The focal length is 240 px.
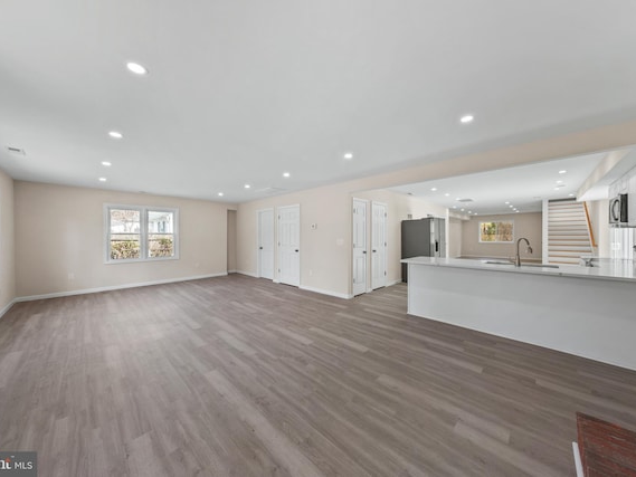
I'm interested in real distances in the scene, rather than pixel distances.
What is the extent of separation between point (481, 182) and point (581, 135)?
249cm

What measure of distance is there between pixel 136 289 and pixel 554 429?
7.58 metres

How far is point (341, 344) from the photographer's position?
3.01m

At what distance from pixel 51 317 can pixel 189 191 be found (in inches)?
138

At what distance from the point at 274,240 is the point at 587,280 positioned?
6135 millimetres

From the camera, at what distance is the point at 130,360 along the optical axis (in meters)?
2.65

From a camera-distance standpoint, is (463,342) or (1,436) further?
(463,342)

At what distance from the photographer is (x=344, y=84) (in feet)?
6.22

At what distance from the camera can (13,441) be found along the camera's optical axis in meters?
1.59

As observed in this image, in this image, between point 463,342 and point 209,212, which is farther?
point 209,212

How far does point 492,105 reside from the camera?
7.15 ft

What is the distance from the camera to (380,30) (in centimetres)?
141

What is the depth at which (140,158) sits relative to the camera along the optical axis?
3575 millimetres

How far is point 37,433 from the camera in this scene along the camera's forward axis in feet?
5.45

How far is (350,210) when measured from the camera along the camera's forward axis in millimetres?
5149

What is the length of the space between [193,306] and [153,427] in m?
3.12

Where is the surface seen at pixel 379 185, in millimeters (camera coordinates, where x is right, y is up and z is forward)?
(1161, 993, 4528)

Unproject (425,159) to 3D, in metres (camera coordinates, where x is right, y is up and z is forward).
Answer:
(1.63, 1.21, 3.65)

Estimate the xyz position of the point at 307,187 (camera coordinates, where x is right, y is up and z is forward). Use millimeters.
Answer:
(-235, 1232, 5741)

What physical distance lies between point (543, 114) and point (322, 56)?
226 centimetres

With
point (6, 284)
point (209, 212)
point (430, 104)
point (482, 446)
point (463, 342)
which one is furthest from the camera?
point (209, 212)

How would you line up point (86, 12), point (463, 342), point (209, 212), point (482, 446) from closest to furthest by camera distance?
1. point (86, 12)
2. point (482, 446)
3. point (463, 342)
4. point (209, 212)

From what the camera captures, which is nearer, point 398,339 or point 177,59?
point 177,59
